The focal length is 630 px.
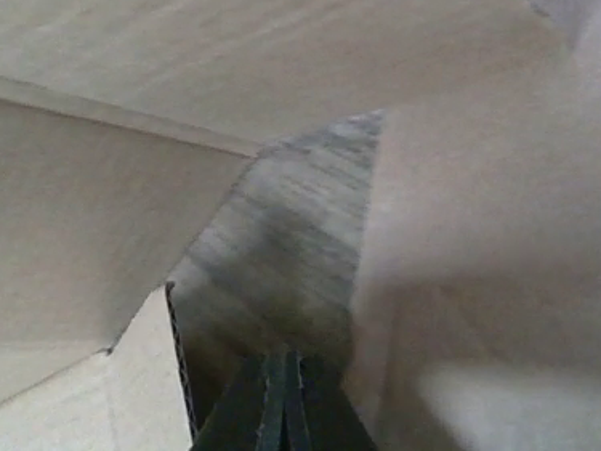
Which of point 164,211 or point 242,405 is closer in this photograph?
point 242,405

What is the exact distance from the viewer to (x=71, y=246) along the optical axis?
110mm

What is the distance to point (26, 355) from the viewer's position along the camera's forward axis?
0.138 m

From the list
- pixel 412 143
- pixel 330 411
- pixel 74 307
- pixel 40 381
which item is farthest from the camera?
pixel 40 381

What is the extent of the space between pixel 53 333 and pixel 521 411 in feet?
0.311

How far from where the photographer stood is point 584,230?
8.3 cm

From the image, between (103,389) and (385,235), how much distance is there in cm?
8.1

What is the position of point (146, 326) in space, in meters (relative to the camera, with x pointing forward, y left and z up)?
(0.139, 0.034, -0.022)

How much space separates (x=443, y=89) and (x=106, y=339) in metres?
0.097

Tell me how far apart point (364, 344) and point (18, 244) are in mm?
59

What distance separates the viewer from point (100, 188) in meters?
0.100

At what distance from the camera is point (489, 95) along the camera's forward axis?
0.092 meters

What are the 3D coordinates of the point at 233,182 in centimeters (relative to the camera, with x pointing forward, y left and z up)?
(12.2, 1.3, 0.9)

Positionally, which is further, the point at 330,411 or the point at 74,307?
the point at 74,307

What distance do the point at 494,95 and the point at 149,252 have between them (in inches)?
2.85

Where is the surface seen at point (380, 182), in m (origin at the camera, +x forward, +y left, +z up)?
(0.105, -0.013, 0.007)

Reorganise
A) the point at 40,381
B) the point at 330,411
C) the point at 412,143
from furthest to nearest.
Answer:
the point at 40,381 → the point at 412,143 → the point at 330,411

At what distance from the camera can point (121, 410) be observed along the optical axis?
141mm

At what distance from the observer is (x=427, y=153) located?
0.099m

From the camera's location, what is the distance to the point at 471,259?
93mm

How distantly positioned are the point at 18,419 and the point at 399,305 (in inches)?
4.72

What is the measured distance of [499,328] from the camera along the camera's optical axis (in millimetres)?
90

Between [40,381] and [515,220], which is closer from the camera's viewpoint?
[515,220]
